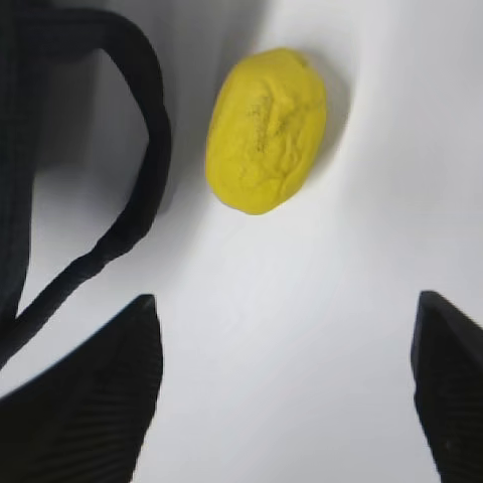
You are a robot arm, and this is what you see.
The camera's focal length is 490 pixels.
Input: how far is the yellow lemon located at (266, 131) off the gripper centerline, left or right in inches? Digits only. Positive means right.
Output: -0.2
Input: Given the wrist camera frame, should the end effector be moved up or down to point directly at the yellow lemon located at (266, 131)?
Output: up
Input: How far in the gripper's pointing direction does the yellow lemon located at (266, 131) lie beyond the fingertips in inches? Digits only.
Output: 3.3
